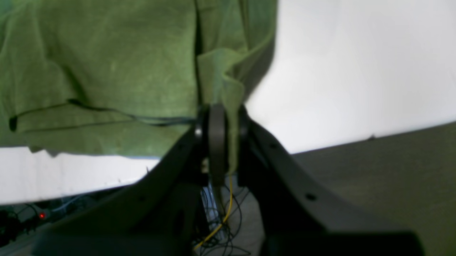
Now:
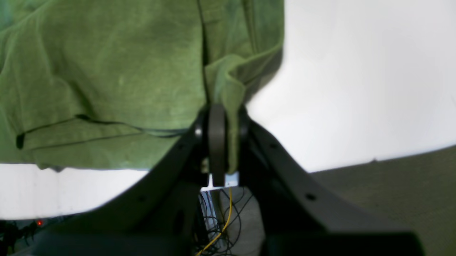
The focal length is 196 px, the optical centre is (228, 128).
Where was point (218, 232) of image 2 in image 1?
[219, 223]
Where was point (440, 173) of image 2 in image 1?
[442, 166]
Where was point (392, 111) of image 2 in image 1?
[391, 89]
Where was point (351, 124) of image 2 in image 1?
[349, 103]
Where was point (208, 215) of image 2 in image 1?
[209, 207]
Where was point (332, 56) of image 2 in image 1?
[330, 32]
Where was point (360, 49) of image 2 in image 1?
[359, 25]
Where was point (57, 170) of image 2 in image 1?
[54, 153]
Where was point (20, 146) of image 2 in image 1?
[13, 129]
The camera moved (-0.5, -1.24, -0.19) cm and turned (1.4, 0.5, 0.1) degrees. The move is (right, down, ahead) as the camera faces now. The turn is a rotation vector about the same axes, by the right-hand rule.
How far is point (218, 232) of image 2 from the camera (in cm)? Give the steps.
Match in image 1: (219, 223)
Lens distortion: small
Corrected for the turn = (219, 223) rotated by (-1.4, -0.5, -0.1) degrees = (217, 229)
Disparity in y = 229 - 232 = -3 px, too small to triangulate
Depth by eye ≈ 87.6 cm
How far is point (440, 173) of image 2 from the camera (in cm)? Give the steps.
Match in image 1: (442, 166)
Lens distortion: too large to triangulate
Depth by eye ≈ 76.8 cm
